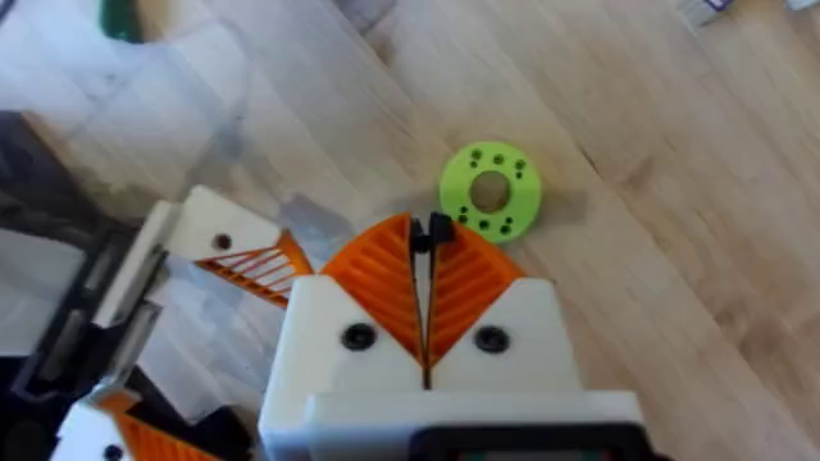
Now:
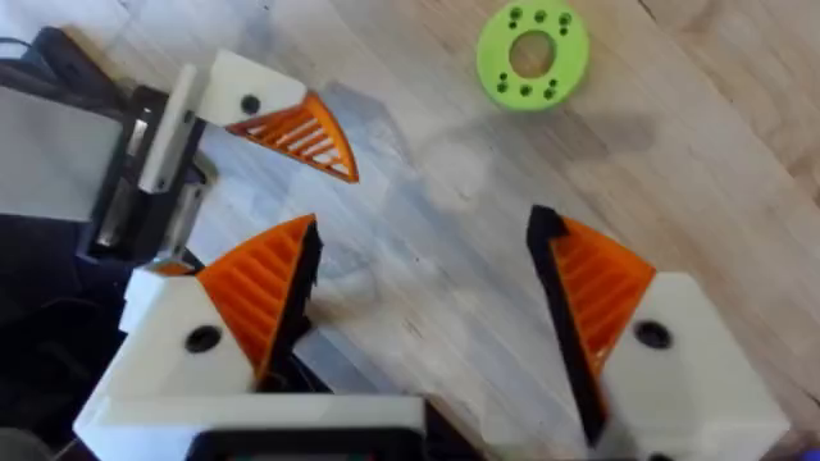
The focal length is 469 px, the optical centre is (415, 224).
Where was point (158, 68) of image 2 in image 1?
[120, 163]
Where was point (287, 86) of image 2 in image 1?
[262, 227]
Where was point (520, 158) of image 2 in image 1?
hidden
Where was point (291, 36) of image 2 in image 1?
[262, 148]
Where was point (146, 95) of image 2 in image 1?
[115, 228]
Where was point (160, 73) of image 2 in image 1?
[122, 167]
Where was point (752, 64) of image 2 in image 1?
[682, 220]
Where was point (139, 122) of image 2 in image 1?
[102, 254]
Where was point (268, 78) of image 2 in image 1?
[243, 218]
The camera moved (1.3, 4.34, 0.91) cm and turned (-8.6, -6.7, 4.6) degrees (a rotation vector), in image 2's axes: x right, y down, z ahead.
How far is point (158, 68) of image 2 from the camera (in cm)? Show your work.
In image 1: (120, 163)
Lens distortion: small
Corrected for the turn = (120, 163) rotated by (8.6, 6.7, -4.6) degrees = (179, 117)
Parallax in y = 117 - 68 = 49 px
Pixels from centre = 117 - 224 = -107 px
Depth = (focal length * move down - pixels from centre * move ahead) / parallax = (469 * 4.34 - (-107) * 0.91) / 49 = (2035.46 - (-97.37)) / 49 = 2132.83 / 49 = 43.5 cm
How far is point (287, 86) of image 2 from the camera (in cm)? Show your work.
In image 1: (262, 227)
Lens distortion: small
Corrected for the turn = (262, 227) rotated by (8.6, 6.7, -4.6) degrees = (318, 167)
Parallax in y = 167 - 86 = 81 px
Pixels from centre = 167 - 224 = -57 px
Depth = (focal length * move down - pixels from centre * move ahead) / parallax = (469 * 4.34 - (-57) * 0.91) / 81 = (2035.46 - (-51.87)) / 81 = 2087.33 / 81 = 25.8 cm
